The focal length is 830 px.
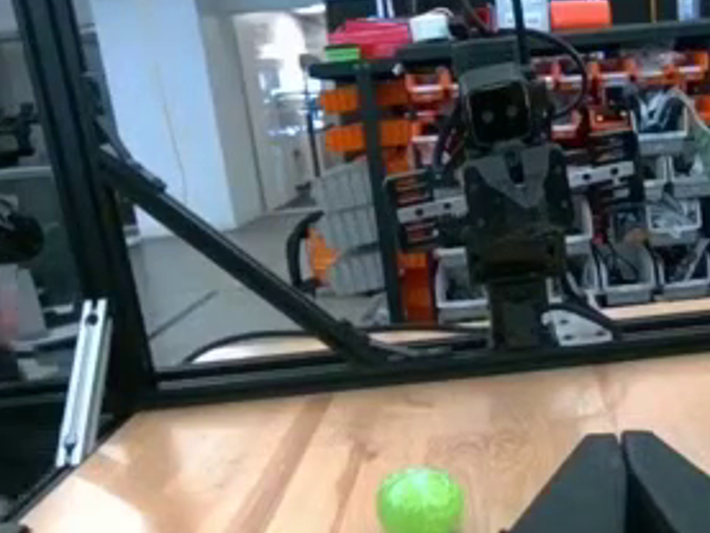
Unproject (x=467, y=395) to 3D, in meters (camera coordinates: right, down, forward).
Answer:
(0.101, 0.115, 0.729)

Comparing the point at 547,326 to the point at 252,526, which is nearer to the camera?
the point at 252,526

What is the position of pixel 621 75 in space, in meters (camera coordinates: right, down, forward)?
(0.744, -0.536, 2.255)

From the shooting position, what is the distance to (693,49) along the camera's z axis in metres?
2.303

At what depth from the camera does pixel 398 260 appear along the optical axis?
9.098ft

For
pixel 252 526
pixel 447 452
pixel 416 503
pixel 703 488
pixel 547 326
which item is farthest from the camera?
pixel 547 326

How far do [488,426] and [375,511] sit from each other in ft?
0.475

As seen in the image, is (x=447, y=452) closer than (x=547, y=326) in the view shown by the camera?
Yes

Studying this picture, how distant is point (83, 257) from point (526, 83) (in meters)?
0.443

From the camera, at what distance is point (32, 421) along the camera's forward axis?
0.864 metres

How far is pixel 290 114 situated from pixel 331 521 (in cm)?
493.3

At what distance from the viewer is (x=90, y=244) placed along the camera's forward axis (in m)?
0.812

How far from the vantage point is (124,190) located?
0.796 metres

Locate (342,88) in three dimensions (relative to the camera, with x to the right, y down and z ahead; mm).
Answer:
(-24, -593, 2897)

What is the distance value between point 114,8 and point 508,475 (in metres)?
5.275

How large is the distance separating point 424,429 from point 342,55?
2.297 metres

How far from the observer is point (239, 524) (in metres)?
0.570

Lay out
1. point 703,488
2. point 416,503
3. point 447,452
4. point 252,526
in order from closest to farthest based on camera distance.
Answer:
point 703,488, point 416,503, point 252,526, point 447,452

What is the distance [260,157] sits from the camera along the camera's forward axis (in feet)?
17.760

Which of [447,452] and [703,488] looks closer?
[703,488]

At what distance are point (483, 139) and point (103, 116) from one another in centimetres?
37.4

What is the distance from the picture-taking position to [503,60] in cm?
62.0

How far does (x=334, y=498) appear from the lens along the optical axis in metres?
0.577
